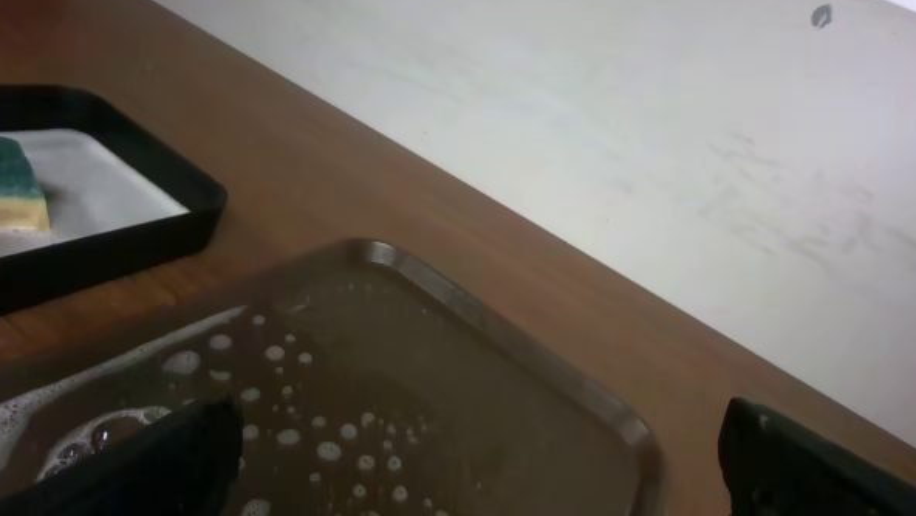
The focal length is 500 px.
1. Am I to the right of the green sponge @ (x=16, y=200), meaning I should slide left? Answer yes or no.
yes
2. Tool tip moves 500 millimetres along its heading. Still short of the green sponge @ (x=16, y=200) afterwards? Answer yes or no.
no
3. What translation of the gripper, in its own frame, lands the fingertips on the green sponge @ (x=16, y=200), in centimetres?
Shift 28.0 centimetres left, 3.4 centimetres down and 20.7 centimetres forward.
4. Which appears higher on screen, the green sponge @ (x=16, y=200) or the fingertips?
In the image, the green sponge @ (x=16, y=200) appears higher than the fingertips.
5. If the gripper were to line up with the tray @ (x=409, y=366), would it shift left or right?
Confirmed: left.
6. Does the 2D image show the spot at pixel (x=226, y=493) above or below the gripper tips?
The spot at pixel (x=226, y=493) appears below the gripper tips in the 2D image.
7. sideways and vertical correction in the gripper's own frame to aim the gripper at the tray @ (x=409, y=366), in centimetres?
Aligning the claw with the tray @ (x=409, y=366) in the gripper's own frame takes 5.0 centimetres left and 15.7 centimetres down.
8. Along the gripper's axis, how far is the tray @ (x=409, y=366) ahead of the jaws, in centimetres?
Still 20.9 centimetres.
